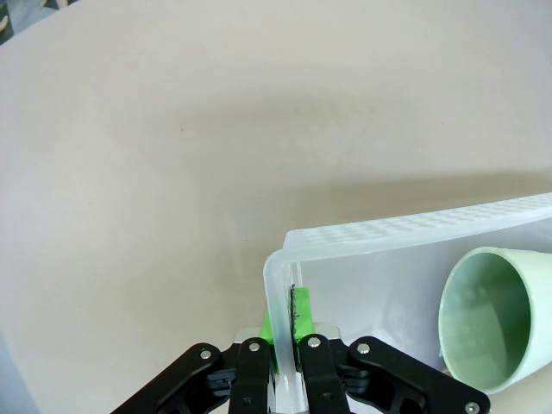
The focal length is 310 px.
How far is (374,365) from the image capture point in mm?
86

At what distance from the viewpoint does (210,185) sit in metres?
0.210

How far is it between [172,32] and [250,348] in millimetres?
210

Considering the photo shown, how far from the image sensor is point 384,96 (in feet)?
0.615

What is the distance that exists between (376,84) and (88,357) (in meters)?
0.354

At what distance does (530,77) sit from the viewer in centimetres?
16.9

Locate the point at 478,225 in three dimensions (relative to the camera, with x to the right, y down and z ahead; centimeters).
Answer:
(8.4, 0.6, 11.1)

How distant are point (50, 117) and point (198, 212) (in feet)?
0.540

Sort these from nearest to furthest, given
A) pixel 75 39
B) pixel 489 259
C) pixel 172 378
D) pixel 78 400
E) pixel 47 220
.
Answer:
pixel 172 378, pixel 489 259, pixel 75 39, pixel 47 220, pixel 78 400

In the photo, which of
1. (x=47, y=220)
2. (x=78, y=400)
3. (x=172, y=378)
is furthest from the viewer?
(x=78, y=400)

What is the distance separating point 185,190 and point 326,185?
0.096 meters

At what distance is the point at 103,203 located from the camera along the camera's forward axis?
221 millimetres

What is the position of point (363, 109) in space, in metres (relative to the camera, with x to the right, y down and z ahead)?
(0.057, -0.066, 0.191)

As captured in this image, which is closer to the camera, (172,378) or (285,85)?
(172,378)

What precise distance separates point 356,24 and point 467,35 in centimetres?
8.5

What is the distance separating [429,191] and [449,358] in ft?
0.383

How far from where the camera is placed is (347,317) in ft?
0.663

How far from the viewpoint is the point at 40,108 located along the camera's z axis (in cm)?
21.3

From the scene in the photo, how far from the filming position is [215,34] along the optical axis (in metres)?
0.190

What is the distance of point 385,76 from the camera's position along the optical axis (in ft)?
0.606

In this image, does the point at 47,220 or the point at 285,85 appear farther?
the point at 47,220

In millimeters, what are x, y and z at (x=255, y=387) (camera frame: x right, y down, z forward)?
(-6, 50, 79)

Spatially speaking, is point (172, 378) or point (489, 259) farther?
point (489, 259)
